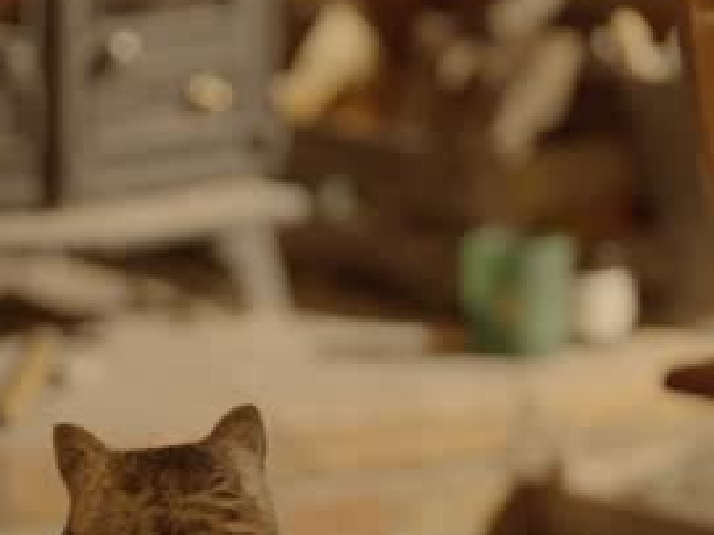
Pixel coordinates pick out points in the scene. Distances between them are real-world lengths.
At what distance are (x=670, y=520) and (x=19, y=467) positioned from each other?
2.34ft

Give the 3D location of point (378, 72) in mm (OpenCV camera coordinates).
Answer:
(28, -259, 4354)

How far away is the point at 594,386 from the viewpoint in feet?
12.2

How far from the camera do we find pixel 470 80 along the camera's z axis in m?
4.00

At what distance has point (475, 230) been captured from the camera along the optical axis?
398cm

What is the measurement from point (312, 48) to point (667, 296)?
0.61 m

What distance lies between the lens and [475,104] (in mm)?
3983

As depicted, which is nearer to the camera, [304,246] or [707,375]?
[707,375]

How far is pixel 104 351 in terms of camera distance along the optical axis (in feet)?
12.2

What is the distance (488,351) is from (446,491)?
24cm

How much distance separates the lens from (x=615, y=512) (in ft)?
11.7

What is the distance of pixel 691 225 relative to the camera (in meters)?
3.91

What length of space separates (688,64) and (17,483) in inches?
45.6

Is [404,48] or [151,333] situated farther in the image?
[404,48]

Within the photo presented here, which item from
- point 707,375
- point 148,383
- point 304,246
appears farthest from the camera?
point 304,246

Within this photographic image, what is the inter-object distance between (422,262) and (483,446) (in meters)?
0.45

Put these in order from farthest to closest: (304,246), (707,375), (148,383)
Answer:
(304,246), (148,383), (707,375)

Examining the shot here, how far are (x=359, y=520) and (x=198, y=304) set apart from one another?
1.77 ft

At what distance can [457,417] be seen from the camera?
11.8 ft

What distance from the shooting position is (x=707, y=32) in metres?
2.36

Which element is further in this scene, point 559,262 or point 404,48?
point 404,48

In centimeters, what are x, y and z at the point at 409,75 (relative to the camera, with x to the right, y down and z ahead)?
(7, -25, 434)

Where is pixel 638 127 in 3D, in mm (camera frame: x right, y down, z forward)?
(340, -168, 3966)
